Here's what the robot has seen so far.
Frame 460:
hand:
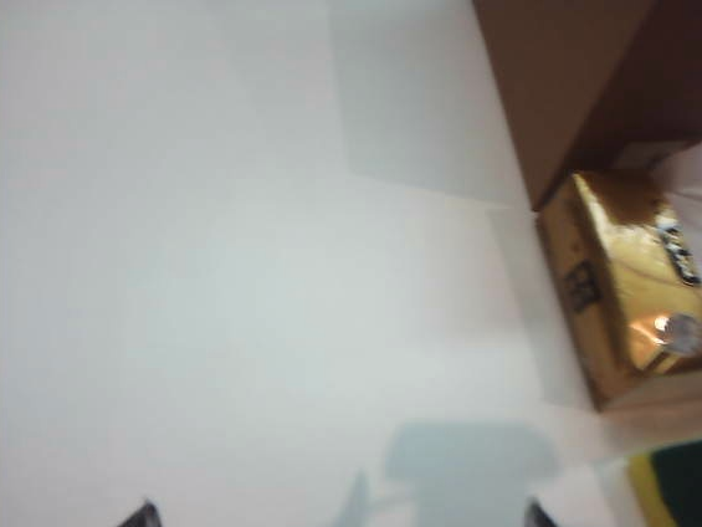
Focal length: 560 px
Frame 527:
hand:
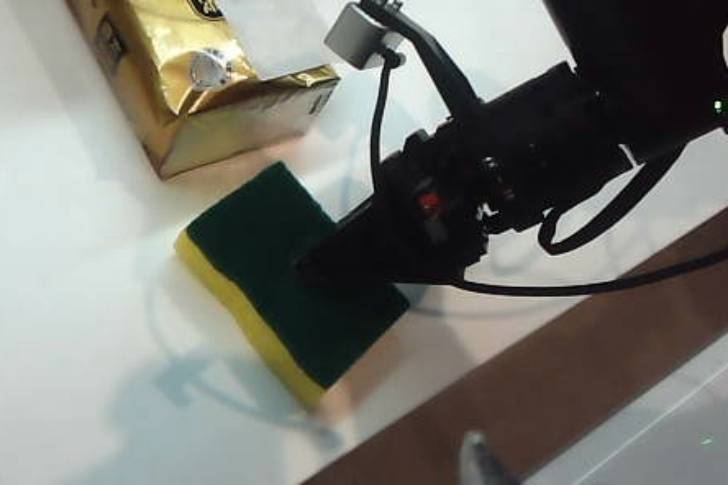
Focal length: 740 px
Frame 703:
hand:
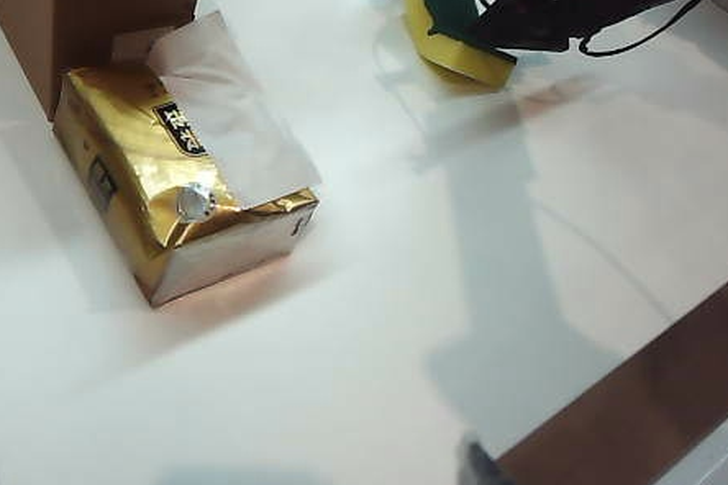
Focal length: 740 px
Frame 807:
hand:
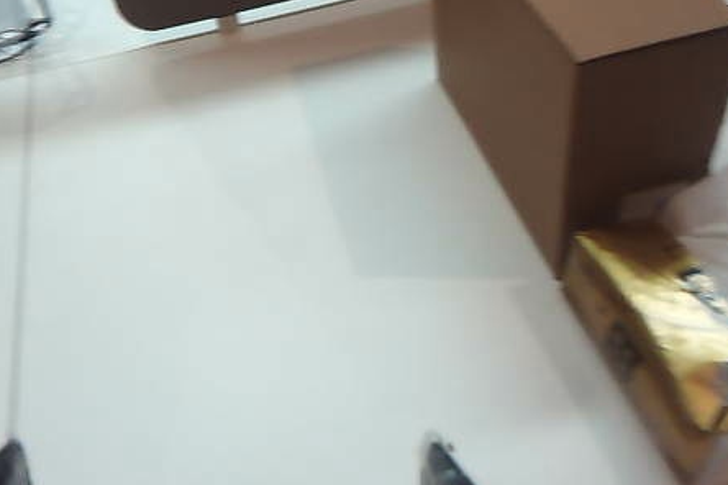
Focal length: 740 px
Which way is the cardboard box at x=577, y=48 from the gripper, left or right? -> Confirmed: right.
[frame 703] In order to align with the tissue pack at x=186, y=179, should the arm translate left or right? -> I'm going with left.
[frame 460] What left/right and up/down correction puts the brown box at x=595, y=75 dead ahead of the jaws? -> About 11.1 centimetres right and 3.8 centimetres up.
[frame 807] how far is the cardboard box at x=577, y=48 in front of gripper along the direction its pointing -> It's 29.3 centimetres.
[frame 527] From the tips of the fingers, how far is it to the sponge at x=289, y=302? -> Around 26.0 centimetres to the sponge at x=289, y=302.
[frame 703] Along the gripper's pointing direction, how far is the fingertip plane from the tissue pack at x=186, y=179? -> 28.0 centimetres from the fingertips.
